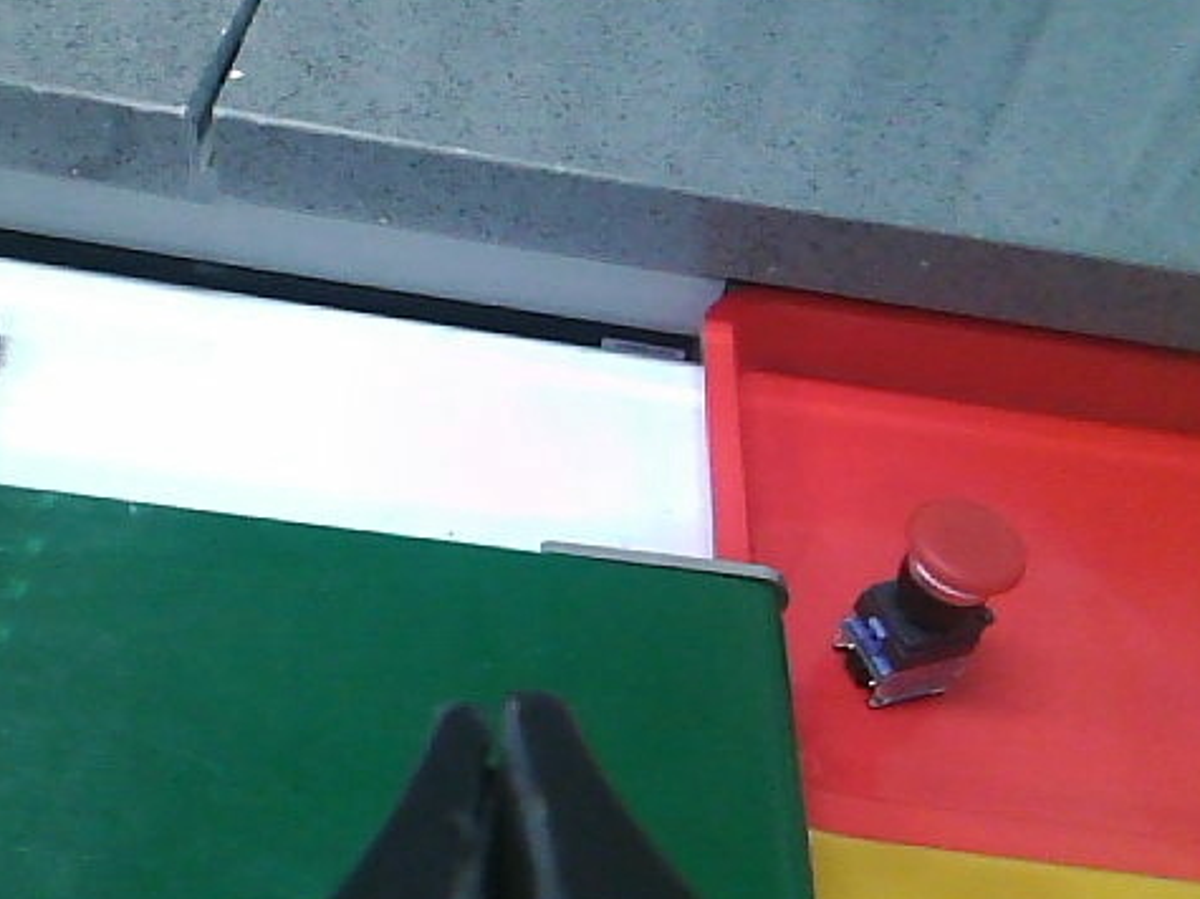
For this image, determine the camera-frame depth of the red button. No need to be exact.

I'd estimate 16 inches.

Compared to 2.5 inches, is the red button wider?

no

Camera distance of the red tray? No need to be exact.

Approximately 18 inches.

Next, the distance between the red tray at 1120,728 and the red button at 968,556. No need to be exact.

The distance is about 4 inches.

